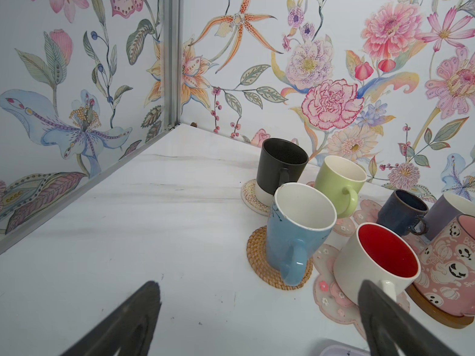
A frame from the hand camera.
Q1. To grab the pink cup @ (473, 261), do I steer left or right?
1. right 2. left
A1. 1

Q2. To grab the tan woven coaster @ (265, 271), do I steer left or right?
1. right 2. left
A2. 1

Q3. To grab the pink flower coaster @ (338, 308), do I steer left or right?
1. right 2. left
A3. 1

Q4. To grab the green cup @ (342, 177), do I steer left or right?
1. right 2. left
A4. 1

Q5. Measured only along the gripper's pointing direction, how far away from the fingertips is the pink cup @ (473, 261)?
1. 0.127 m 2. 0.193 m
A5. 1

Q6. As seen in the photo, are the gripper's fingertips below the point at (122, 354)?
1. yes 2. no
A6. 2

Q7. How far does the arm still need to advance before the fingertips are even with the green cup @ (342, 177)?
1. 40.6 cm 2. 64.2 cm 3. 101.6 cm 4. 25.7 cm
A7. 4

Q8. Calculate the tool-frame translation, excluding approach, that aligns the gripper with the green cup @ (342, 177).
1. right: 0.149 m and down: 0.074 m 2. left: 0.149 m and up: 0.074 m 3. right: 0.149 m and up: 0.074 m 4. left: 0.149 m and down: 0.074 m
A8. 1

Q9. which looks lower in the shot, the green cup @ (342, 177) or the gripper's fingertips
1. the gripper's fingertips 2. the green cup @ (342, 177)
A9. 1

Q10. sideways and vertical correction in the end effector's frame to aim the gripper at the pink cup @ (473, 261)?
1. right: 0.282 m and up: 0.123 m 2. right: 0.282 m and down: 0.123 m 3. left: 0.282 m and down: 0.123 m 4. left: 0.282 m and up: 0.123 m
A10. 2

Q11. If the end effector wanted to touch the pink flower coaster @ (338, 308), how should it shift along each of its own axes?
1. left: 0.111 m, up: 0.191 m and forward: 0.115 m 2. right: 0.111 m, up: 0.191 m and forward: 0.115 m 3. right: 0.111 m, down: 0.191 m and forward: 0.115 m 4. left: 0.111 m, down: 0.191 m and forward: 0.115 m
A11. 3

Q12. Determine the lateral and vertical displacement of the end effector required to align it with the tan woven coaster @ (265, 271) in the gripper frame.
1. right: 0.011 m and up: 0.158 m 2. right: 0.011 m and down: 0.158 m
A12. 2

